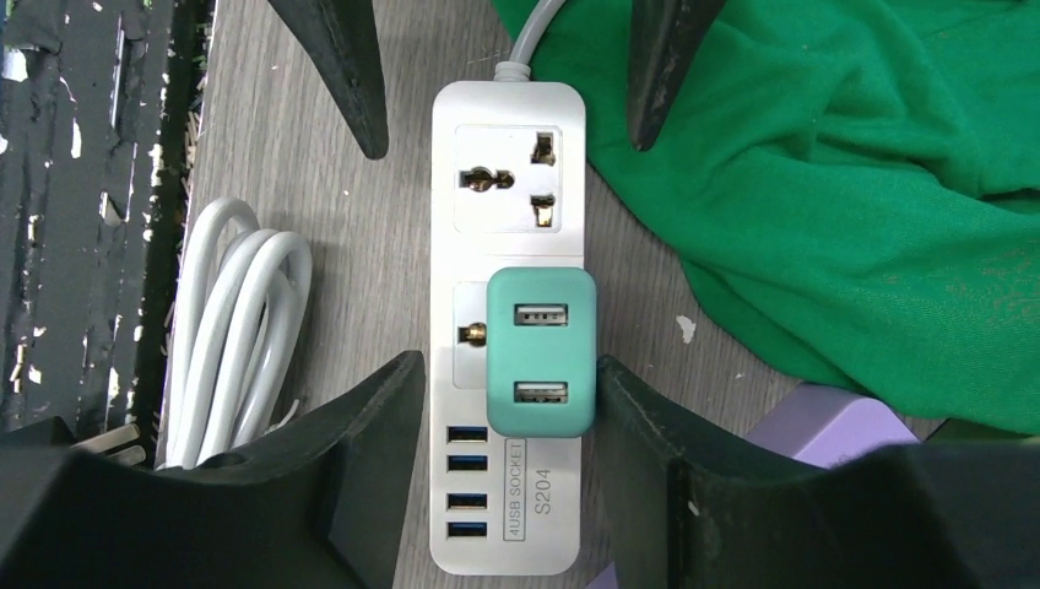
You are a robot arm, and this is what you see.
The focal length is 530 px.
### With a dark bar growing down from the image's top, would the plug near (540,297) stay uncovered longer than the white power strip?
no

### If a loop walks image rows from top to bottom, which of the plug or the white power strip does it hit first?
the plug

